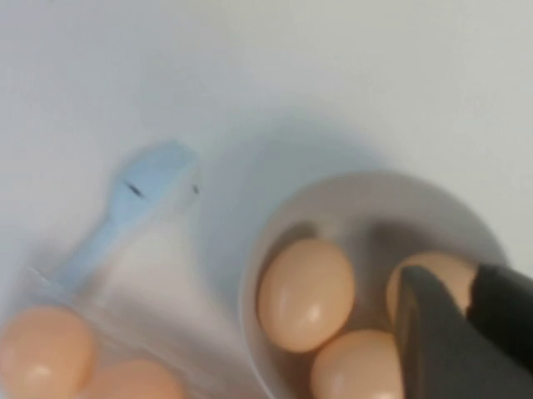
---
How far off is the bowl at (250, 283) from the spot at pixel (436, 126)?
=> Estimated: 5.7 in.
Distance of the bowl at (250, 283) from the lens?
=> Looks like 9.4 in.
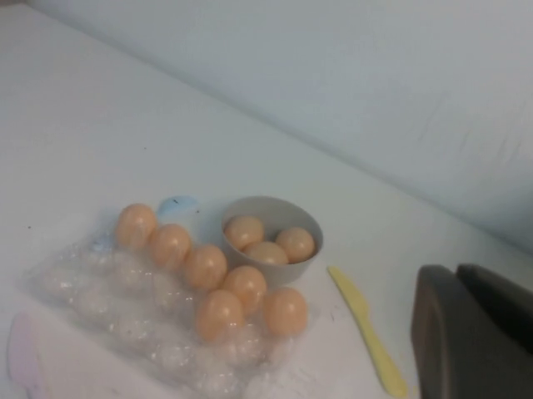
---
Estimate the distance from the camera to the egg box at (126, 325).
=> Estimated at 18.5 in.
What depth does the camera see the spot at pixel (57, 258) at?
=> Estimated at 20.5 in.
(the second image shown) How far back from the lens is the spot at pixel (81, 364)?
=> It's about 17.1 in away.
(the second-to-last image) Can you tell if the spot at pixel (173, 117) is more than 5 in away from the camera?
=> yes
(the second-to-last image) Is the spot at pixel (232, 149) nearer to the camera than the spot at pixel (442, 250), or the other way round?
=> That's the spot at pixel (442, 250).
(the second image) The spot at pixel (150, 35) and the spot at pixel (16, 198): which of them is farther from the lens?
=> I think the spot at pixel (150, 35).
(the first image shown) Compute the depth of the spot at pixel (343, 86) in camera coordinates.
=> The spot at pixel (343, 86) sits about 11.8 in away.
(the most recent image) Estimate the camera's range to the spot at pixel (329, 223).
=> I'd estimate 26.1 in.
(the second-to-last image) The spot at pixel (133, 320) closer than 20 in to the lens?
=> yes
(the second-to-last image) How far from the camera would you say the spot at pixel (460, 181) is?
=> I'd estimate 11.0 in.
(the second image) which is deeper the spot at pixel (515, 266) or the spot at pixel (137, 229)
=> The spot at pixel (515, 266) is the farther one.
